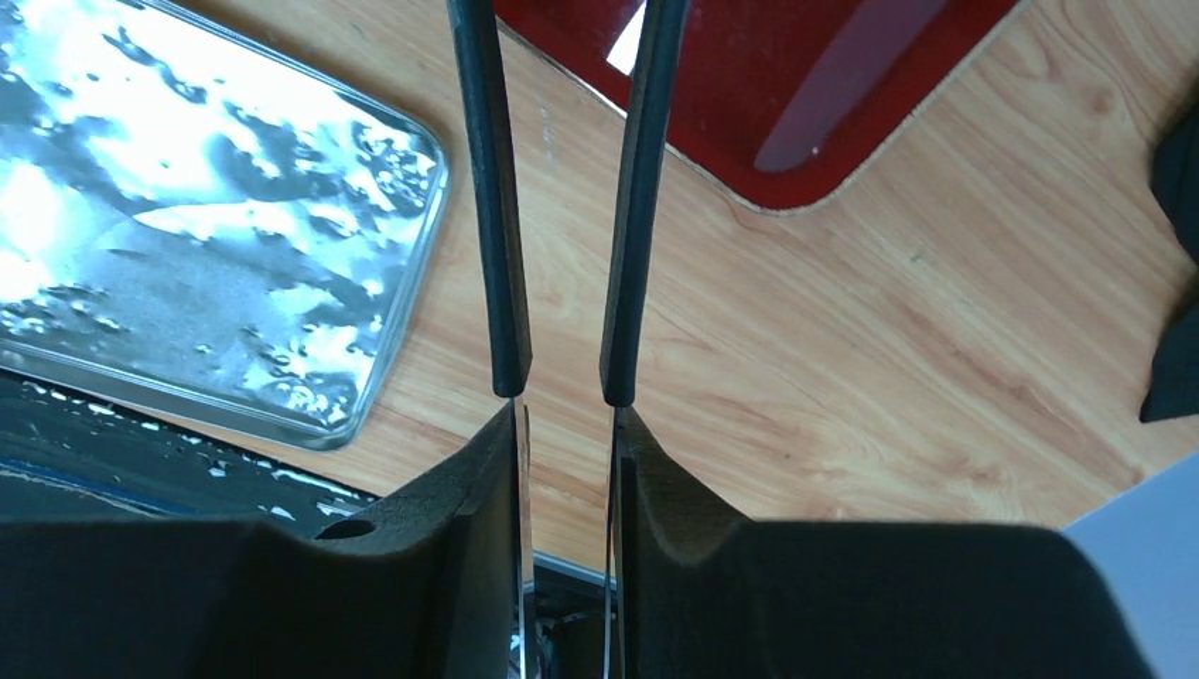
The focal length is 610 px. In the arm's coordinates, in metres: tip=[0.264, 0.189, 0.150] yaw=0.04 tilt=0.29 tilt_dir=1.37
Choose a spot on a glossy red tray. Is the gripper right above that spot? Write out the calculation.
Glossy red tray: at (809, 74)
Spot straight below the gripper: (559, 211)
Gap right in the image ≈ 0.097 m
Gap up in the image ≈ 0.054 m
Image right, in the arm's axes = (cos(yaw), sin(yaw)) = (cos(0.04), sin(0.04)) = (0.999, 0.040)
Image up, in the arm's axes = (-sin(yaw), cos(yaw)) = (-0.040, 0.999)
Move = gap right * image right + gap up * image up = 0.097 * (0.999, 0.040) + 0.054 * (-0.040, 0.999) = (0.095, 0.058) m
Goal = tip + move = (0.264, 0.189) + (0.095, 0.058) = (0.359, 0.247) m
Length of the move = sqrt(0.095^2 + 0.058^2) = 0.111 m
Lined up (within 0.02 m)? 0.111 >= 0.02, so no
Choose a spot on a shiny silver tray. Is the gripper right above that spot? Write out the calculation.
Shiny silver tray: at (222, 191)
Spot straight below the gripper: (559, 211)
Gap right in the image ≈ -0.135 m
Gap up in the image ≈ 0.013 m
Image right, in the arm's axes = (cos(yaw), sin(yaw)) = (cos(0.04), sin(0.04)) = (0.999, 0.040)
Image up, in the arm's axes = (-sin(yaw), cos(yaw)) = (-0.040, 0.999)
Move = gap right * image right + gap up * image up = -0.135 * (0.999, 0.040) + 0.013 * (-0.040, 0.999) = (-0.135, 0.008) m
Goal = tip + move = (0.264, 0.189) + (-0.135, 0.008) = (0.129, 0.197) m
Length of the move = sqrt((-0.135)^2 + 0.008^2) = 0.135 m
Lined up (within 0.02 m)? 0.135 >= 0.02, so no
